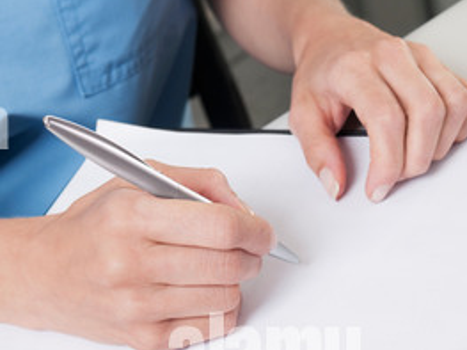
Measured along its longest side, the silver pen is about 12.4 centimetres.
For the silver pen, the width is 1.1 centimetres.
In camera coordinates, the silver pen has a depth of 64.8 centimetres.
